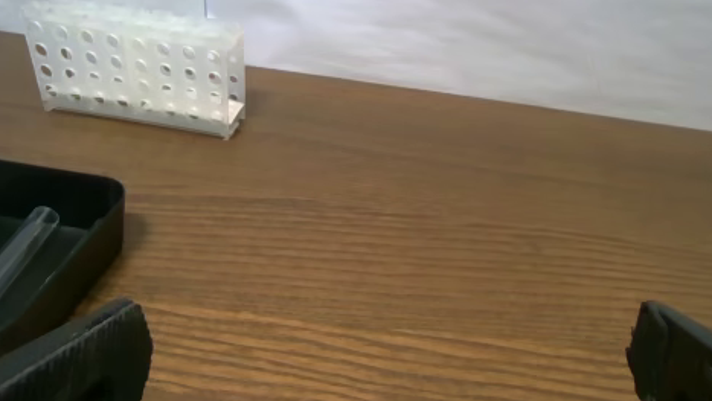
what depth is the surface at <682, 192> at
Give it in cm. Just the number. 49.0
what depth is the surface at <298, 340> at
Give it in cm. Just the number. 30.1
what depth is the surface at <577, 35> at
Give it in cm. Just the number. 57.0
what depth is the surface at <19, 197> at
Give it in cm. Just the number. 34.8
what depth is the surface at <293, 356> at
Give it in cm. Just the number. 29.2
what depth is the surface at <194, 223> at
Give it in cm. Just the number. 37.6
